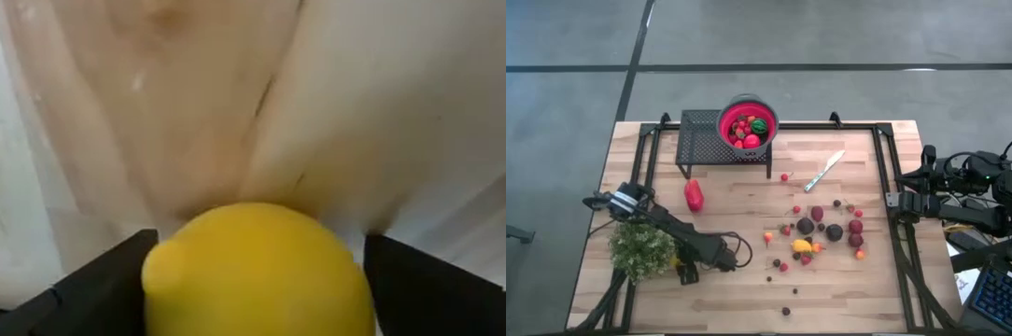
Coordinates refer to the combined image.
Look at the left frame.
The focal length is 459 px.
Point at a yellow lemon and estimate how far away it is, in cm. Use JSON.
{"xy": [257, 310], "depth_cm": 7.7}
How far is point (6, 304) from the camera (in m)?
0.19
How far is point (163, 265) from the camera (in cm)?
8.3
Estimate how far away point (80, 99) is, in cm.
7.1
